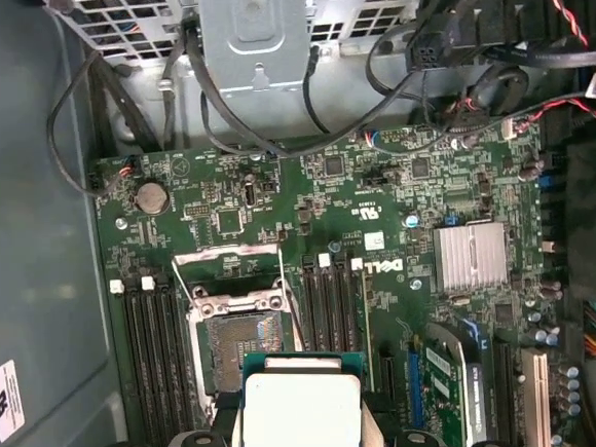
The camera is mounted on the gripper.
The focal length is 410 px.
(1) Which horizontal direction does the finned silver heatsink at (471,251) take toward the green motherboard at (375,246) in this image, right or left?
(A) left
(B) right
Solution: A
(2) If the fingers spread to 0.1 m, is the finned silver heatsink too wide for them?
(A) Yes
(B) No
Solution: B
